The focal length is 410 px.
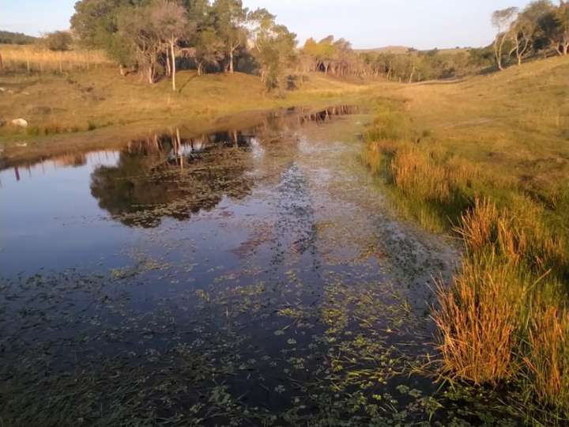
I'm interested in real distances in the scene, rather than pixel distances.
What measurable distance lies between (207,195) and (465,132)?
11608 mm

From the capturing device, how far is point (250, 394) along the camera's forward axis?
4.26m

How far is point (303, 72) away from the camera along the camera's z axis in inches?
2771

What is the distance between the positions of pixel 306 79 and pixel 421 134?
177ft

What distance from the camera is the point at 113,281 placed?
682 cm

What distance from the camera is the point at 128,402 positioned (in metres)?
4.13

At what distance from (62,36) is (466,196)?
193 ft

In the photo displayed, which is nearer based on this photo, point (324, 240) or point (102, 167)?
point (324, 240)

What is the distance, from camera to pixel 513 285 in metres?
4.55

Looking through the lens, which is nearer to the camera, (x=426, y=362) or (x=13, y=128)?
(x=426, y=362)

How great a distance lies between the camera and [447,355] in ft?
14.5

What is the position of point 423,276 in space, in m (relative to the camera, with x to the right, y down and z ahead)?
(2.31, 1.04, 6.73)

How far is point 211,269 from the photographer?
7242 mm

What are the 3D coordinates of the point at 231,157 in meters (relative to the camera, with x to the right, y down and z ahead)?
(-2.24, -2.38, 17.36)

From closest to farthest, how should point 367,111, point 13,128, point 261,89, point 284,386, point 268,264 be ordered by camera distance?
point 284,386
point 268,264
point 13,128
point 367,111
point 261,89

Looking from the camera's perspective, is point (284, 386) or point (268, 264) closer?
point (284, 386)

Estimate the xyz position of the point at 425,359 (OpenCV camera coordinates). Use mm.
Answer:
(1626, 1680, 4688)

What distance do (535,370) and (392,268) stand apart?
3.33m

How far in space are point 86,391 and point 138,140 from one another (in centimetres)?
1981

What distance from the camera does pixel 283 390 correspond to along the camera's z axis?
4.30 m

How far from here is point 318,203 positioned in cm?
1084

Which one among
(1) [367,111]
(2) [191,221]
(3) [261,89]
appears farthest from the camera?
(3) [261,89]

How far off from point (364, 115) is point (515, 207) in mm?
24379
